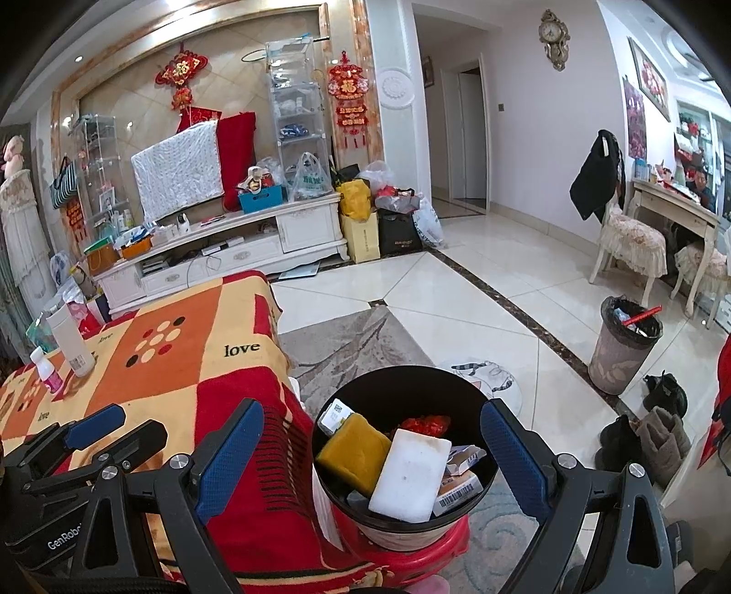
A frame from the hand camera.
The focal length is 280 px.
From this vantage point, how far off is the red wrapper at (427, 425)?
Answer: 347 mm
what is distance of the red stool at (411, 557) to the camera
Answer: 331 mm
What is the depth value of the yellow block at (352, 448)?
Answer: 258 mm
Depth reading at the white block at (411, 475)?
Answer: 232 mm
How far away from the viewer does pixel (516, 272) sit?
Answer: 1620 mm
